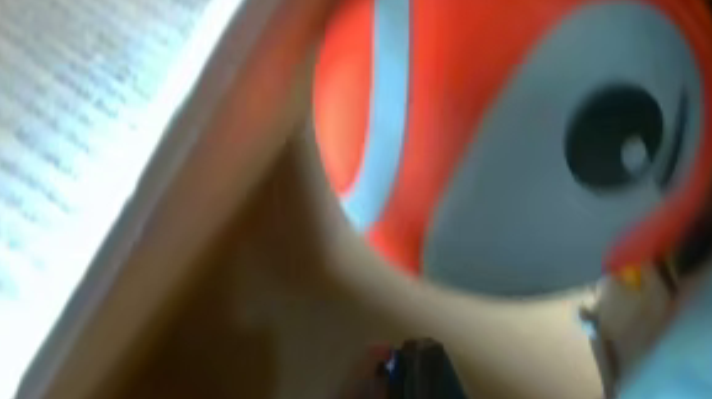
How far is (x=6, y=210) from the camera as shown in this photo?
193 millimetres

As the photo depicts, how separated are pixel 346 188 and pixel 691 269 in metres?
0.048

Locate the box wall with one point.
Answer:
(242, 94)

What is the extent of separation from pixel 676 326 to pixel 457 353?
82 mm

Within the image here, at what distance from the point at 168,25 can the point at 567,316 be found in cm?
10.7

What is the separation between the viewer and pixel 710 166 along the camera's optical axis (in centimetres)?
10.0

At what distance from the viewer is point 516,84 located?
0.093 metres

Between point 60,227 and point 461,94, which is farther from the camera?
point 60,227

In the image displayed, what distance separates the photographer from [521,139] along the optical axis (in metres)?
0.094

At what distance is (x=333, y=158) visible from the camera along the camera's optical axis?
106 millimetres

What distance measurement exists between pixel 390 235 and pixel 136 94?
0.097 metres

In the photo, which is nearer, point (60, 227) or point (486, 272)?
point (486, 272)

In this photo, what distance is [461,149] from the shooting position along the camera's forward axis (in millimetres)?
96

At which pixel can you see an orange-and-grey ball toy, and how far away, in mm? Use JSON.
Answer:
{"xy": [516, 99], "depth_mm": 93}

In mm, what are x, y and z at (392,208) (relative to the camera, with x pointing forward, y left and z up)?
(101, -5, -1)

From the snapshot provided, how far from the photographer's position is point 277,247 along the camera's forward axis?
0.181m

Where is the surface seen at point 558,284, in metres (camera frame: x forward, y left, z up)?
(0.102, -0.026, -0.011)

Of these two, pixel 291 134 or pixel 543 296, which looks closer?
pixel 543 296

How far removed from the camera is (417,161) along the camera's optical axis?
0.098 meters
